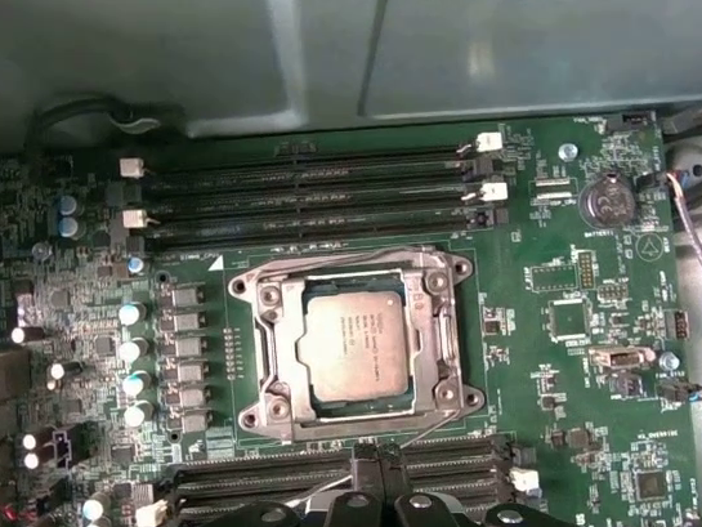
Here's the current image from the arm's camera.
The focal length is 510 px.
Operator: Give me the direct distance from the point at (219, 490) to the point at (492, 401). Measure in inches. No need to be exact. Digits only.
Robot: 5
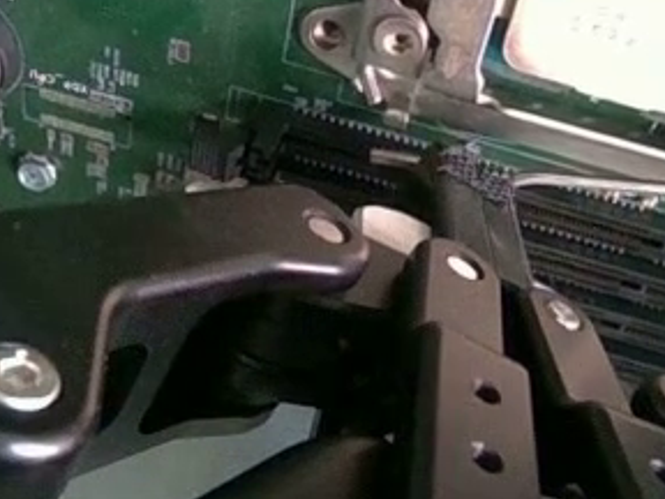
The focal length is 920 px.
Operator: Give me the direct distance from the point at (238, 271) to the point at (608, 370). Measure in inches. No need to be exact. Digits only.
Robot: 2
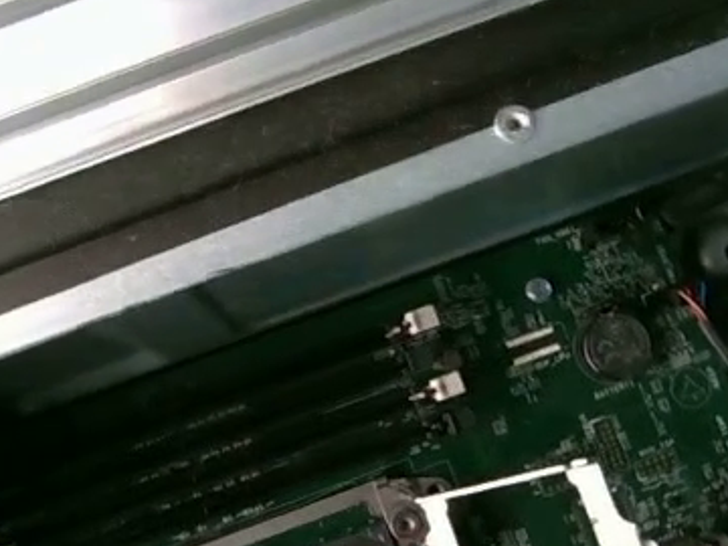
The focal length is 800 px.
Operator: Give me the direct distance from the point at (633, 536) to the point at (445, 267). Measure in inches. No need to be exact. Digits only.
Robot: 4
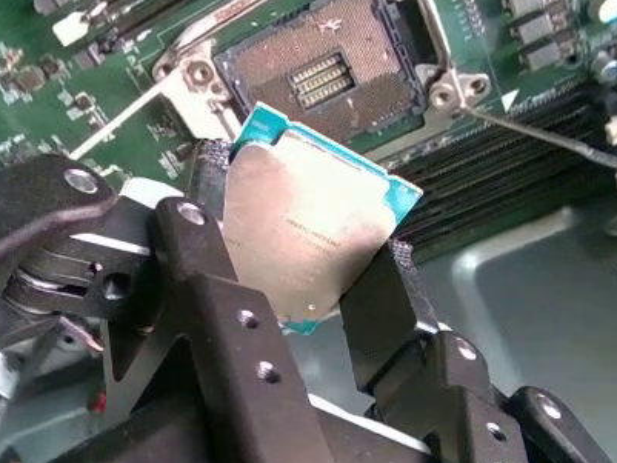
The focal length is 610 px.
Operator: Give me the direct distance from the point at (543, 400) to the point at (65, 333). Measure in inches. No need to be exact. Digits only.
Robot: 9
